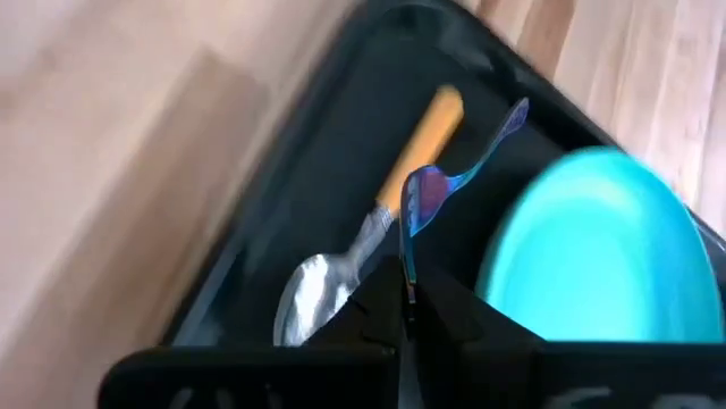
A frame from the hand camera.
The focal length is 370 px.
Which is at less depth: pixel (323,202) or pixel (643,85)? pixel (323,202)
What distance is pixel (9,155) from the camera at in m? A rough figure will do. 0.15
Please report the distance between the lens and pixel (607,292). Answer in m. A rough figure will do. 0.30
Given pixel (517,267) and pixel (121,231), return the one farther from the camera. pixel (517,267)
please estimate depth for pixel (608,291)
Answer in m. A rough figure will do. 0.30
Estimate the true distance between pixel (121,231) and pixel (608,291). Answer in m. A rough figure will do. 0.34
